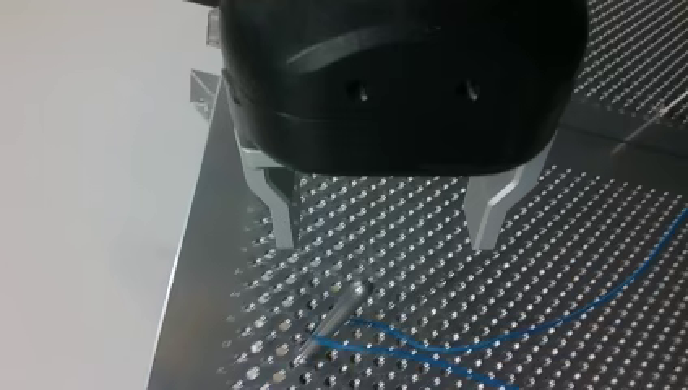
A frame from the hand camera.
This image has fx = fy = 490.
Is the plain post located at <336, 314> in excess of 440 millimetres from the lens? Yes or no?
No.
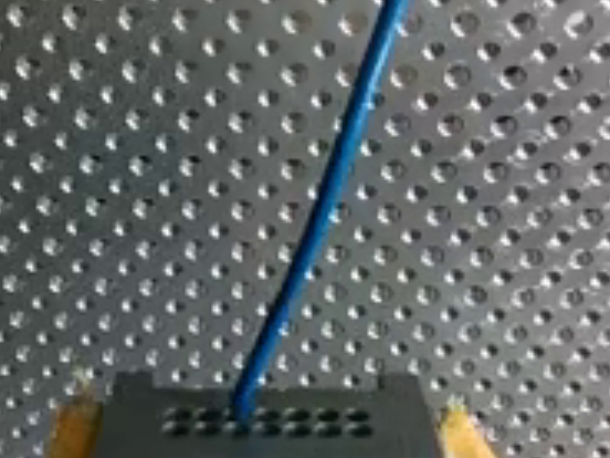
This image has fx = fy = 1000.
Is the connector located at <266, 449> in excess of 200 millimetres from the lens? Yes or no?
No.
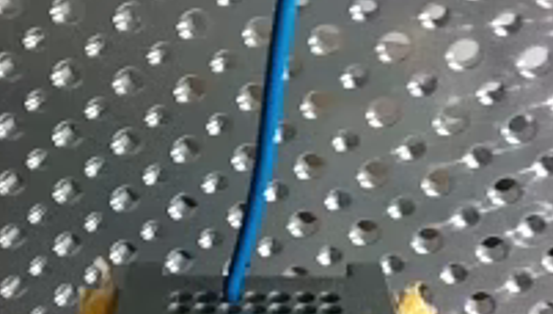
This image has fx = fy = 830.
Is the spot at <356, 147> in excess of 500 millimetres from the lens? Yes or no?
No.
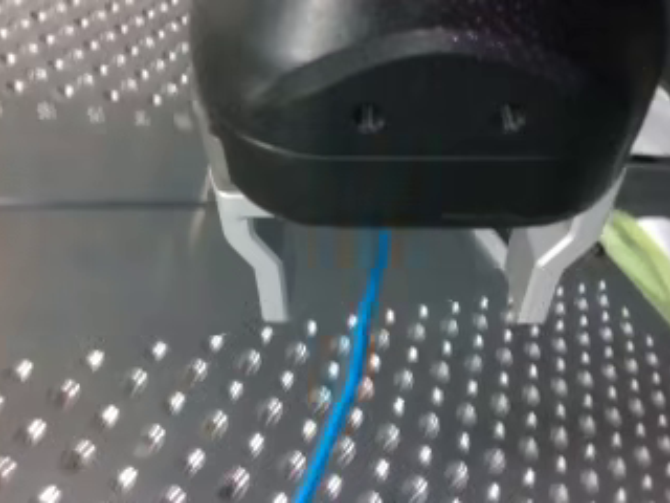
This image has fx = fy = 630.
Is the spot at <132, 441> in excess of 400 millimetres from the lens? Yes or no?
No.
